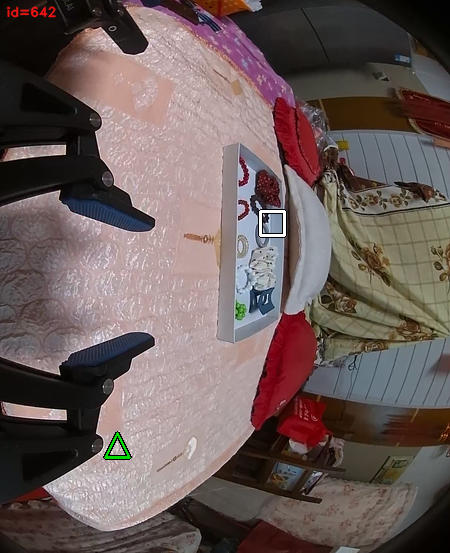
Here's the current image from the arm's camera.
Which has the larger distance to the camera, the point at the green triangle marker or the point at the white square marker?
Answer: the point at the white square marker
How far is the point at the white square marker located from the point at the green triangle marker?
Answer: about 20.8 in
